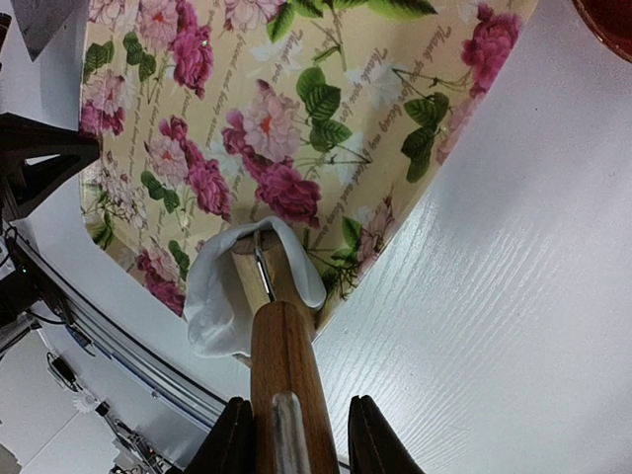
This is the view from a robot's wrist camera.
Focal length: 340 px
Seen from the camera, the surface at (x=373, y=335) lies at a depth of 18.1 cm.
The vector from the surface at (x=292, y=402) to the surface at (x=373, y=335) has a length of 10.2 cm.
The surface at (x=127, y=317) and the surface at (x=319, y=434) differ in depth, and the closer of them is the surface at (x=319, y=434).
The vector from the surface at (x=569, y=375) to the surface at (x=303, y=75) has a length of 20.1 cm.
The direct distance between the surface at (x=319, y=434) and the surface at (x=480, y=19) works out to 13.5 cm.
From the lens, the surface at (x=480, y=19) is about 8.7 cm away.
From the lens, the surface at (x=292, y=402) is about 8.7 cm away.
